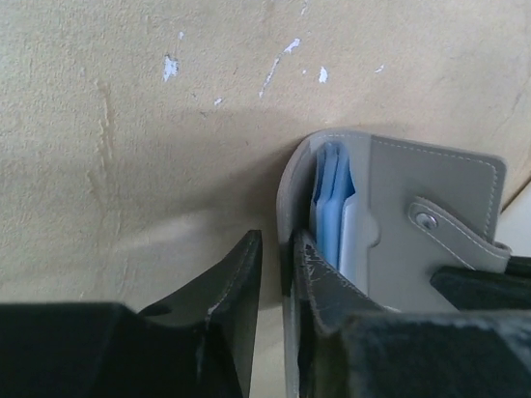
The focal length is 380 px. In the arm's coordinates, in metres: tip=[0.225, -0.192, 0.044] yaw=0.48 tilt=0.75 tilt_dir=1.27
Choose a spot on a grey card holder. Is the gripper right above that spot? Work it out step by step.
Grey card holder: at (430, 199)
Spot straight below the gripper: (240, 209)
Gap right in the image ~ 0.067 m
Gap up in the image ~ 0.007 m
Image right, in the arm's axes = (cos(yaw), sin(yaw)) = (cos(0.48), sin(0.48)) = (0.887, 0.462)
Image up, in the arm's axes = (-sin(yaw), cos(yaw)) = (-0.462, 0.887)
Move = gap right * image right + gap up * image up = 0.067 * (0.887, 0.462) + 0.007 * (-0.462, 0.887) = (0.056, 0.037) m
Goal = tip + move = (0.225, -0.192) + (0.056, 0.037) = (0.281, -0.155) m
Length of the move = sqrt(0.056**2 + 0.037**2) = 0.067 m
Lined up (within 0.02 m)? 0.067 >= 0.02, so no
